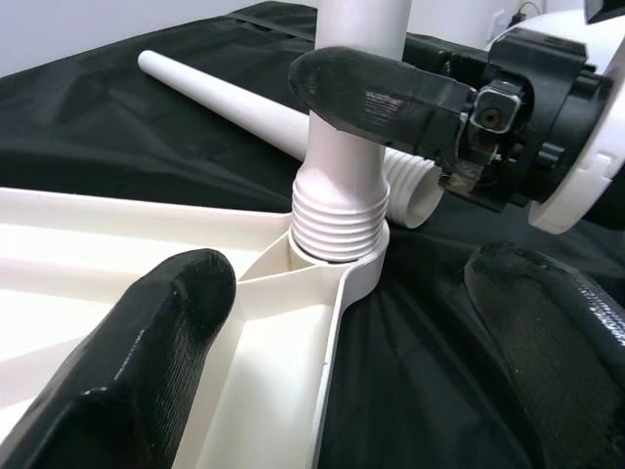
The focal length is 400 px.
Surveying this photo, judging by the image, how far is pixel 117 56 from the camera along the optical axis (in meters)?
0.373

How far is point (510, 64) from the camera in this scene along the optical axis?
0.113m

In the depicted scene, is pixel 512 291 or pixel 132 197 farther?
pixel 132 197

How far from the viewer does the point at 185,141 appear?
262 mm

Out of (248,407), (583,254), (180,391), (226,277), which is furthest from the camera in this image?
(583,254)

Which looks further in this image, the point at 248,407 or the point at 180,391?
the point at 248,407

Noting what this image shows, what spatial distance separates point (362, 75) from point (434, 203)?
0.119 metres

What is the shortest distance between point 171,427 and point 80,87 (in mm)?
342

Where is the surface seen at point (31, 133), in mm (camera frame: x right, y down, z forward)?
(-195, -70, 262)

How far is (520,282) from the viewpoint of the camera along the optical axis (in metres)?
0.080

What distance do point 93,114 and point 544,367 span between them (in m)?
0.318

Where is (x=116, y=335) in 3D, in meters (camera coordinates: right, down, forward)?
(-0.031, 0.016, 0.060)

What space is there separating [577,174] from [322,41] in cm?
8.5

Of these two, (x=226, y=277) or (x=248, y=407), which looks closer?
(x=226, y=277)

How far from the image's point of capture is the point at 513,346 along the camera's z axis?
81 millimetres

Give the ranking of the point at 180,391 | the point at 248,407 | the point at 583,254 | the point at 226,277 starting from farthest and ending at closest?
1. the point at 583,254
2. the point at 248,407
3. the point at 226,277
4. the point at 180,391

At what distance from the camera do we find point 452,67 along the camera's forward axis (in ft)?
0.476

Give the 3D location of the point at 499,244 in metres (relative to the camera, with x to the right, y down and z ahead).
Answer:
(0.044, 0.002, 0.095)

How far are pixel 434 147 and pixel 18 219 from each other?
20.6cm

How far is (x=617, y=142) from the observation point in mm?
103

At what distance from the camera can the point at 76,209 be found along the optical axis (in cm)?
20.1

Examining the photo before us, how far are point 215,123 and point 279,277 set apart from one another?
16.9cm

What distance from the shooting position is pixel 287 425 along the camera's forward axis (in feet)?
0.465
